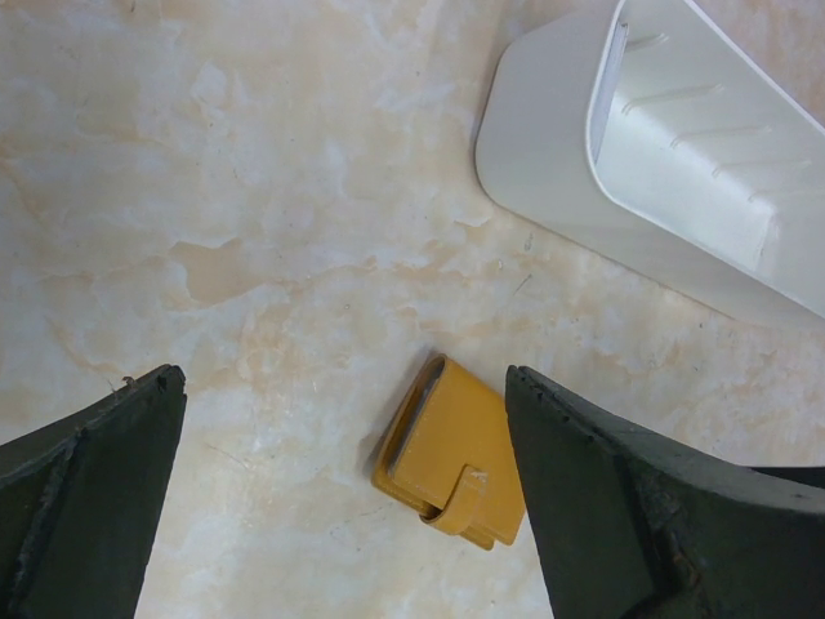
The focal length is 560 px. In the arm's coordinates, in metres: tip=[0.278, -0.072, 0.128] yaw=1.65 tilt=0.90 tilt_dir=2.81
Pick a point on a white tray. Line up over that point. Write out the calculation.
White tray: pixel (718, 194)
Where the gripper would land: (228, 337)
Error right in the image: about 0.374 m
Error up in the image: about 0.091 m
Image right, in the arm's axes = (cos(yaw), sin(yaw)) = (cos(1.65), sin(1.65)) = (-0.079, 0.997)
Image up, in the arm's axes = (-sin(yaw), cos(yaw)) = (-0.997, -0.079)
Move = error right * image right + error up * image up = 0.374 * (-0.079, 0.997) + 0.091 * (-0.997, -0.079) = (-0.120, 0.366) m
Goal = tip + move = (0.278, -0.072) + (-0.120, 0.366) = (0.158, 0.294) m
Length of the move = sqrt((-0.120)^2 + 0.366^2) = 0.385 m
Lined up before moving (within 0.02 m)? 0.385 >= 0.02, so no
